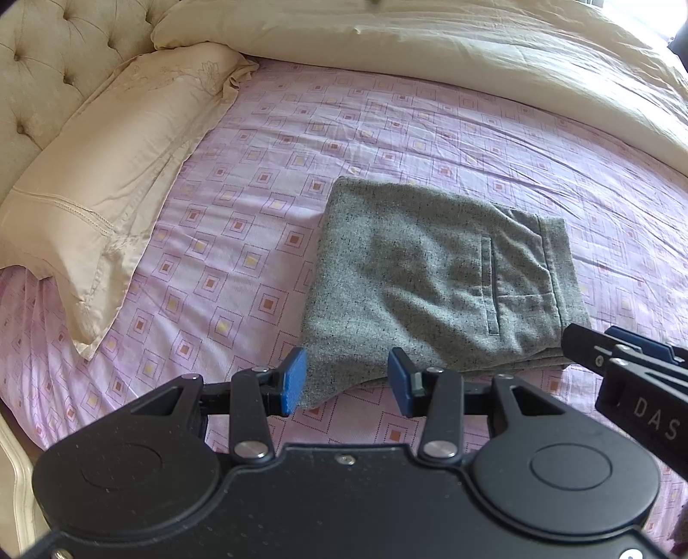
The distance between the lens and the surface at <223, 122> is fifty-one centimetres.
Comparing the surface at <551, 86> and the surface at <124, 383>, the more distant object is the surface at <551, 86>.
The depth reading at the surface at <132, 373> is thirty-two centimetres.
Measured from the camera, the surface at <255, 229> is thirty-nine centimetres away.
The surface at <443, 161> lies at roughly forty-three centimetres from the camera.
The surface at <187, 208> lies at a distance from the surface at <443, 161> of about thirty-eight centimetres.
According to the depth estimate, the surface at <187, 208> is forty-two centimetres from the camera.
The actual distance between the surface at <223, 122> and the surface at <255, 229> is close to twenty-eight centimetres.
